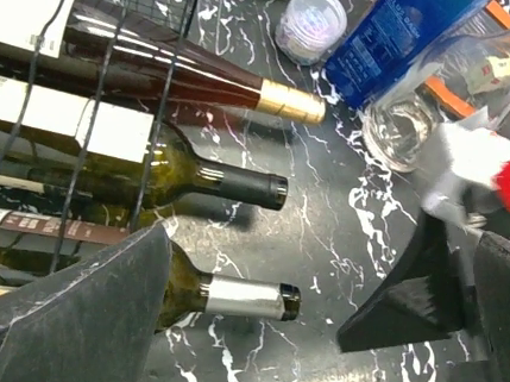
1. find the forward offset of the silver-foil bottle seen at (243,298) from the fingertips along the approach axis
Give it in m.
0.090 m or so.
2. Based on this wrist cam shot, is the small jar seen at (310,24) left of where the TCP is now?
Yep.
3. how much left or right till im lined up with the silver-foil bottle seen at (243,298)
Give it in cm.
Just about 5.9 cm left.
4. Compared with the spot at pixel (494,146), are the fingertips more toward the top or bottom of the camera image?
The fingertips are closer to the bottom edge than the spot at pixel (494,146).
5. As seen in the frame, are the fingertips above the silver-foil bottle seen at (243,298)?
Yep.
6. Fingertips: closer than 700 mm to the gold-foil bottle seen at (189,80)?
Yep.
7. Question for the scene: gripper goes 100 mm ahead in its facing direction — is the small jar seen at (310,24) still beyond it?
Yep.
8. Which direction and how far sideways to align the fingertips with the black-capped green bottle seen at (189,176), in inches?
About 4.0 in left.
